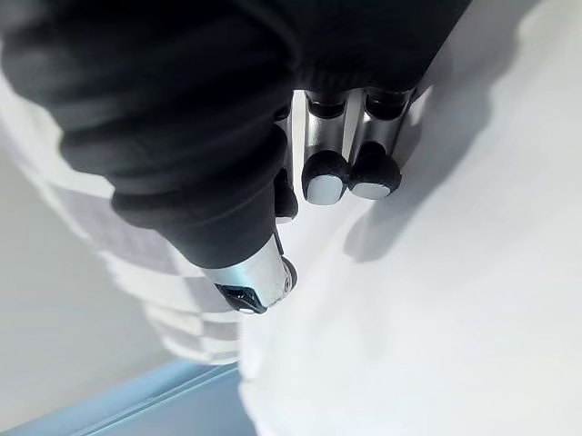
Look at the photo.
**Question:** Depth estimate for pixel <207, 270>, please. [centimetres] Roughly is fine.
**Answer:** 7 centimetres

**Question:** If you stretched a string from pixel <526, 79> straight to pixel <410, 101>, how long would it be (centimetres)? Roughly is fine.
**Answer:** 4 centimetres

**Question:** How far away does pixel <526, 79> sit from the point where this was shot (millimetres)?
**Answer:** 85 millimetres

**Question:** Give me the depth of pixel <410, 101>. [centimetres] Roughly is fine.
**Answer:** 12 centimetres

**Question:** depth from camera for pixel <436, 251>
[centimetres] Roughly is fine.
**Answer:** 13 centimetres

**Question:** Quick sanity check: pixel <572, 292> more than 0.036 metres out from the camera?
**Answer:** Yes

